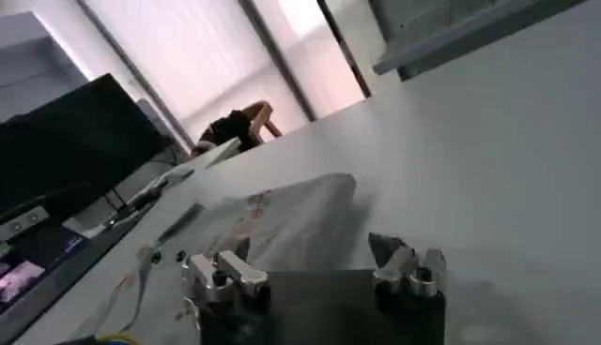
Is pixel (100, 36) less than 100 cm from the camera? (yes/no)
No.
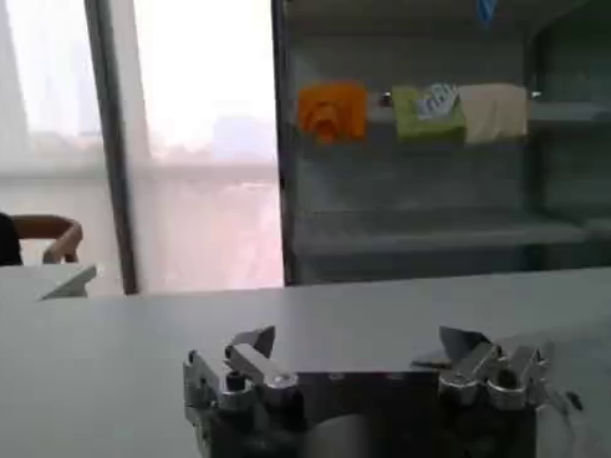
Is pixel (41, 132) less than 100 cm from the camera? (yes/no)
No.
